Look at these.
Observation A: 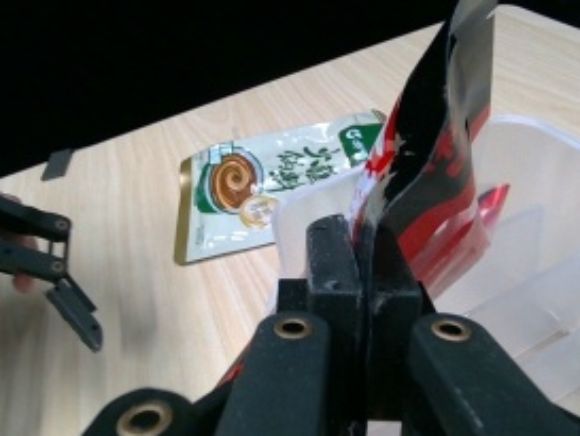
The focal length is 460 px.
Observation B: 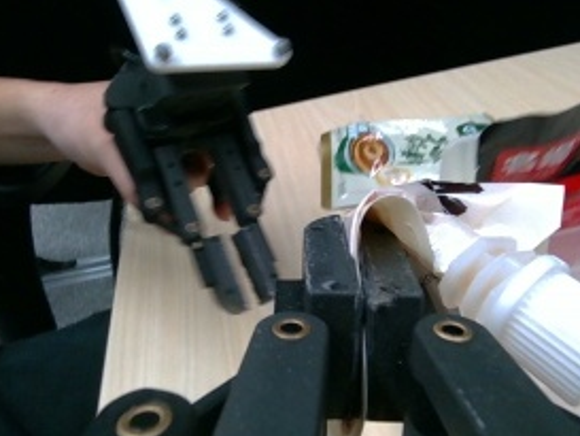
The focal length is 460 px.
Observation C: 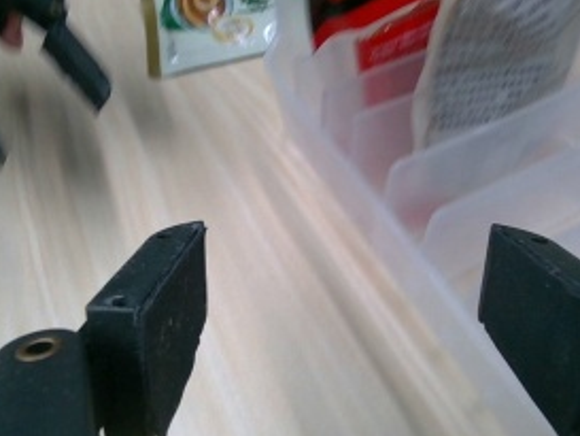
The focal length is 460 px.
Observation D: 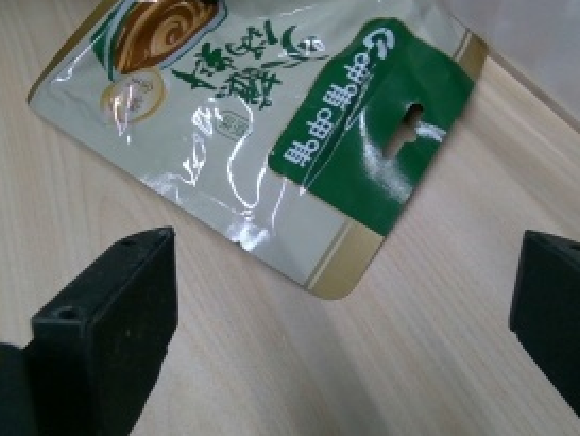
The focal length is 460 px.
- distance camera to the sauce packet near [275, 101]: 0.181 m
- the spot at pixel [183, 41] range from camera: 0.205 m
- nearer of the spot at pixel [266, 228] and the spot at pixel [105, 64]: the spot at pixel [266, 228]
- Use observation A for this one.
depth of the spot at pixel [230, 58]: 0.766 m
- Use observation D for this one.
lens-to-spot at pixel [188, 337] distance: 0.148 m
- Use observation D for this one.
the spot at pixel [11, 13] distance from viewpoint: 0.258 m
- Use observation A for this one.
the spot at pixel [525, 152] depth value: 0.206 m
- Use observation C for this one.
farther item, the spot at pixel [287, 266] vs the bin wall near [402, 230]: the spot at pixel [287, 266]
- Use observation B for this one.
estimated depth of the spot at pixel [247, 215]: 0.260 m
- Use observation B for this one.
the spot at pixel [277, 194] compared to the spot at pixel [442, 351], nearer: the spot at pixel [442, 351]
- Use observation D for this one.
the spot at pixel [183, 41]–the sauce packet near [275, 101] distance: 0.058 m
